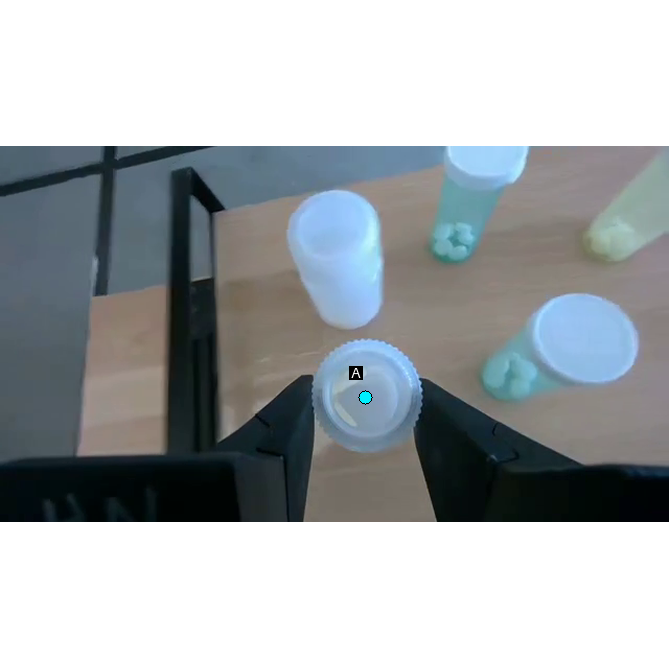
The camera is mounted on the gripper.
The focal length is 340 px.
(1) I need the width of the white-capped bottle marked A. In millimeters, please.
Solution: approximately 30 mm
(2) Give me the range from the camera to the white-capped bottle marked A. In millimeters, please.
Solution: approximately 95 mm
